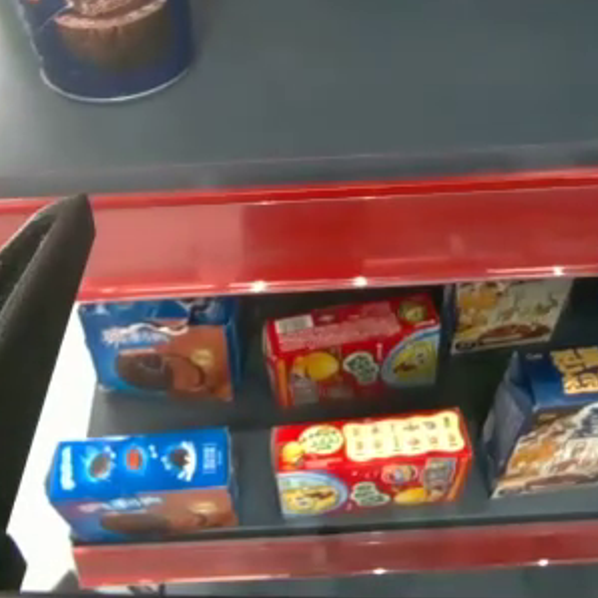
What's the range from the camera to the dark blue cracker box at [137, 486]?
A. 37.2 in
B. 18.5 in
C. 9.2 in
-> B
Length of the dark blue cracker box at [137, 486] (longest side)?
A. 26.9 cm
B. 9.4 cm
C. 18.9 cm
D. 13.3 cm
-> D
